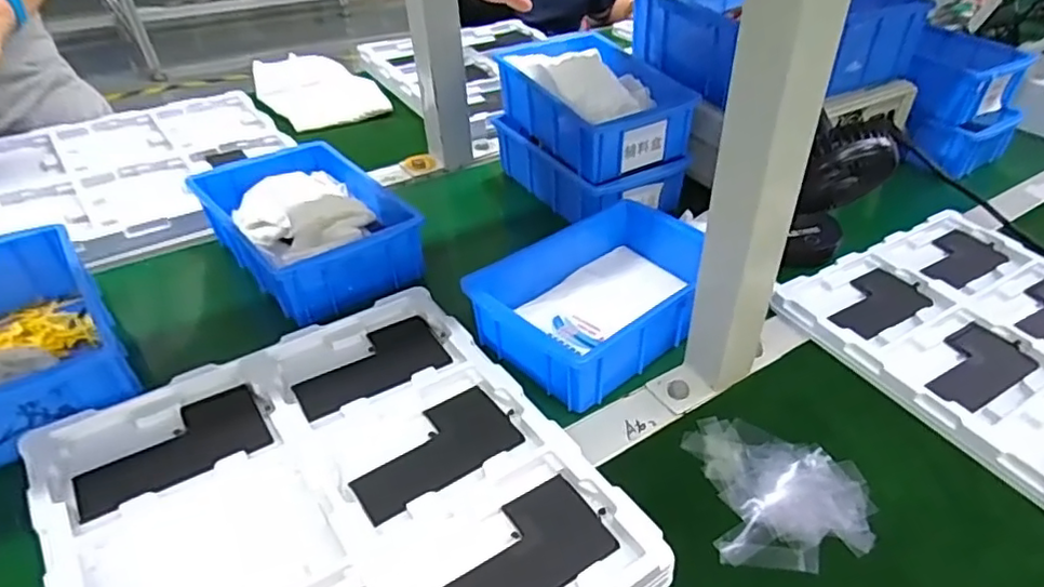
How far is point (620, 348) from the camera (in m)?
0.510
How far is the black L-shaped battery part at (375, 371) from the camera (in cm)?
47.1
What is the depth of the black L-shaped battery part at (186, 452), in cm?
40.7
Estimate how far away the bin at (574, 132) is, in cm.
66.3
